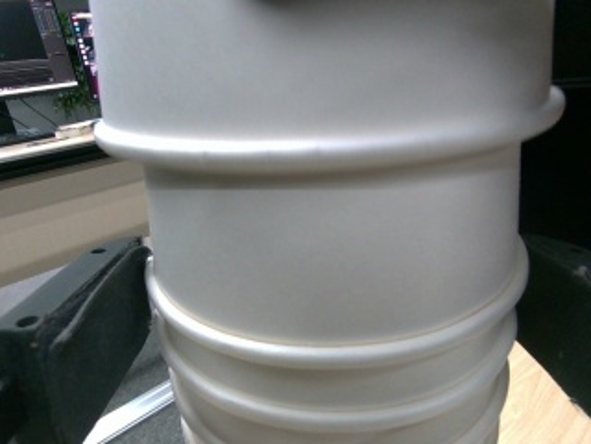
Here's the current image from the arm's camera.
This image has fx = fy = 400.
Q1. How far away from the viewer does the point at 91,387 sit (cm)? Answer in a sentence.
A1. The point at 91,387 is at a depth of 7.3 centimeters.

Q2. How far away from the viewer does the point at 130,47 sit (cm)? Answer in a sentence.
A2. The point at 130,47 is at a depth of 6.4 centimeters.

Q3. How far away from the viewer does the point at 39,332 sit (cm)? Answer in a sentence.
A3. The point at 39,332 is at a depth of 6.1 centimeters.

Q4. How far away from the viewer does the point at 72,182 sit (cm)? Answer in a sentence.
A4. The point at 72,182 is at a depth of 131.8 centimeters.

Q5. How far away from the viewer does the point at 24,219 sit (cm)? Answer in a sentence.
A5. The point at 24,219 is at a depth of 125.5 centimeters.

